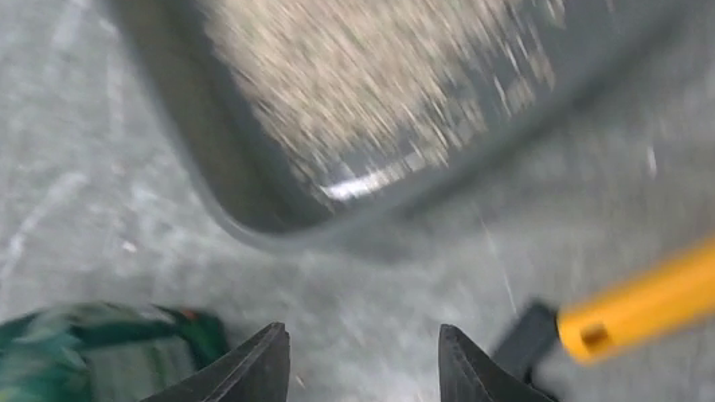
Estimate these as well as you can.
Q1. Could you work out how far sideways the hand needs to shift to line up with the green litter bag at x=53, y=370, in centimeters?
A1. 14.5 cm to the left to line up with the green litter bag at x=53, y=370.

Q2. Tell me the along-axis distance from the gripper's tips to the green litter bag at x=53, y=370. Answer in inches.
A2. 1.4 in in the pointing direction.

